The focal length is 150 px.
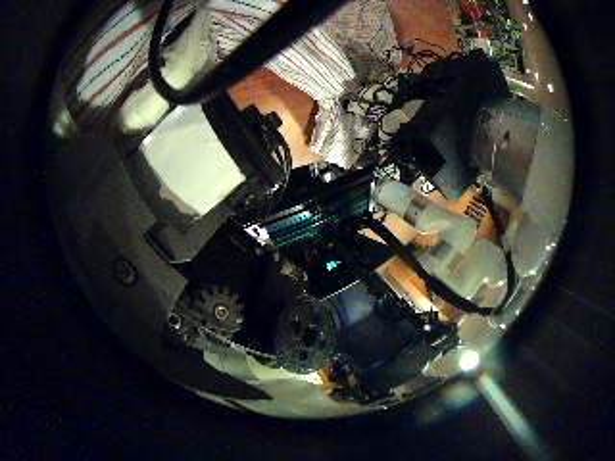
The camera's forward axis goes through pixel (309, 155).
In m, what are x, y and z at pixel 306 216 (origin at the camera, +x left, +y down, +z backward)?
(0.008, 0.158, -0.363)

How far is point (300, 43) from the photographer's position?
16.2 cm

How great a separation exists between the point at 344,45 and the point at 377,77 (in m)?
0.083

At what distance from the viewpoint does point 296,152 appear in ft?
0.773

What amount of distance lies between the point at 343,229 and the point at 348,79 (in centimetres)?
44.0

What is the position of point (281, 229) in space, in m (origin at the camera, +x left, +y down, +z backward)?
(0.072, 0.190, -0.346)

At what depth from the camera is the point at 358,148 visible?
0.266 meters

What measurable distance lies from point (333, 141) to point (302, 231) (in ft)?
0.920

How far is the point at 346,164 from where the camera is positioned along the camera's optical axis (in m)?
0.278

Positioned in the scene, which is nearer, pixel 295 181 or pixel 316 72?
pixel 316 72

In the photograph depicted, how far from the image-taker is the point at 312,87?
0.634 ft

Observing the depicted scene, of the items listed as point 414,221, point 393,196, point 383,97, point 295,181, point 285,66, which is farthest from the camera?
point 295,181

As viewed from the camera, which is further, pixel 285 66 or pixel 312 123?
pixel 312 123

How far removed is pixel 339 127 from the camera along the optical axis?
231 mm

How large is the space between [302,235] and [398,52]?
1.655 feet

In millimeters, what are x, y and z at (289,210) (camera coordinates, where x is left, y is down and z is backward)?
(49, 131, -333)

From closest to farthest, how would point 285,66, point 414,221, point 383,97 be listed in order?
1. point 285,66
2. point 383,97
3. point 414,221

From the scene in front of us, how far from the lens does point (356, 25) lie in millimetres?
175

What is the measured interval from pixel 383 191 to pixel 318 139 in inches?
12.47

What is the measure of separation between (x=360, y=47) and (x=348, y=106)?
0.105 m

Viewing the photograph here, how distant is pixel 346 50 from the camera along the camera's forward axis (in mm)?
190

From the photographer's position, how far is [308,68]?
18.1cm
